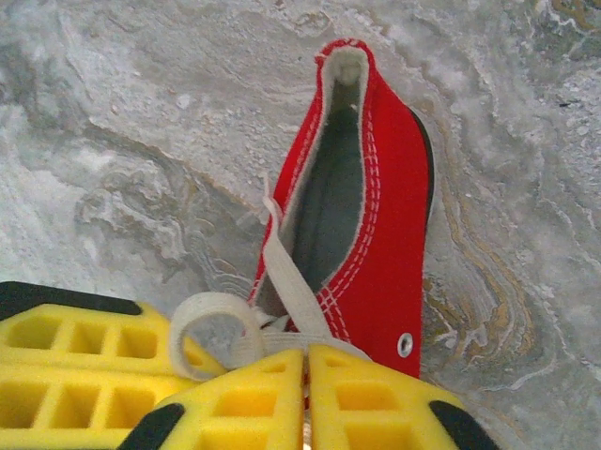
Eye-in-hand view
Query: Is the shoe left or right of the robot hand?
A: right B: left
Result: A
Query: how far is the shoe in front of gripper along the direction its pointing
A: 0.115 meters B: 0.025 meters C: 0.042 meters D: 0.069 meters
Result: B
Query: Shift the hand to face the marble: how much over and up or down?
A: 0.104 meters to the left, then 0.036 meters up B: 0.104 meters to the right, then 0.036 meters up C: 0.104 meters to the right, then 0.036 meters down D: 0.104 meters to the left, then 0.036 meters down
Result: A
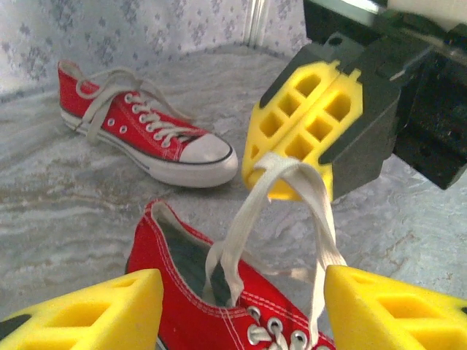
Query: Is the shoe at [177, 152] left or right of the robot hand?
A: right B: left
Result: B
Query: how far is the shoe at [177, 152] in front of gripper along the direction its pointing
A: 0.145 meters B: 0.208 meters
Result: B
